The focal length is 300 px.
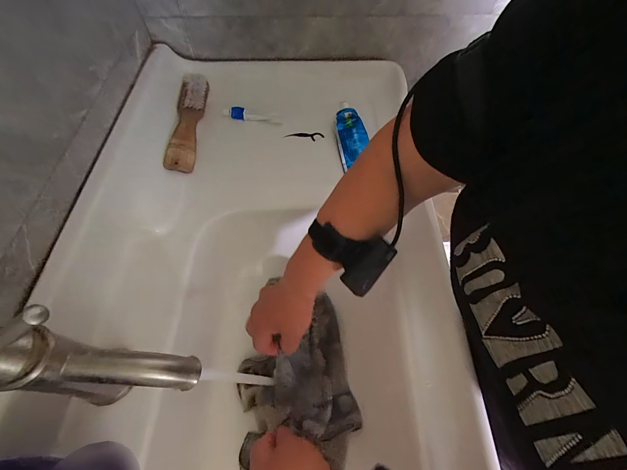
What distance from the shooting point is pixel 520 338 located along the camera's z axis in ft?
0.663

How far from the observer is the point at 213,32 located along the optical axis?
1.652 ft

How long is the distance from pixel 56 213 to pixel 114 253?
8.9 centimetres

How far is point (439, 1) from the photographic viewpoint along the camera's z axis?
509mm

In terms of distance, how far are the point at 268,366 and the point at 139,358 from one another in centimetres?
24.0

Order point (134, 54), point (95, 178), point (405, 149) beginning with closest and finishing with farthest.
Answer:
point (405, 149) < point (95, 178) < point (134, 54)

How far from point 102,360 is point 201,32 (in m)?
0.513

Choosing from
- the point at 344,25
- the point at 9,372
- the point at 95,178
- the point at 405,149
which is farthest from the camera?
the point at 344,25

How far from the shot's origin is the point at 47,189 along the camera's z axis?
322 mm

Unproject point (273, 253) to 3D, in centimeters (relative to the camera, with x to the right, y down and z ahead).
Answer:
(-6.8, 3.2, 50.8)

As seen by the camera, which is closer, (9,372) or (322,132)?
(9,372)

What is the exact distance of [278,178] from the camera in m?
0.539

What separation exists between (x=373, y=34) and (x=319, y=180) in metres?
0.281

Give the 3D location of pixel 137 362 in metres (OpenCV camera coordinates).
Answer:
(-0.152, 0.109, 0.256)

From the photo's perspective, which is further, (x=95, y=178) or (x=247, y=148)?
(x=247, y=148)

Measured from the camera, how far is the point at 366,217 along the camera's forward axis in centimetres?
33.7

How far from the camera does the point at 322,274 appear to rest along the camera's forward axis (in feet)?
1.204

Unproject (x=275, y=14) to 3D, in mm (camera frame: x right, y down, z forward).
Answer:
(-63, -366, 494)

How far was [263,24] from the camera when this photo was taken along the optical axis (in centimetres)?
50.5

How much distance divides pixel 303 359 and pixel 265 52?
0.530 m

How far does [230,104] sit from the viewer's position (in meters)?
0.540

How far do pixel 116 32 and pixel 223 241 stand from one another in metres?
0.333

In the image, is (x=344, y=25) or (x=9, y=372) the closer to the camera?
(x=9, y=372)
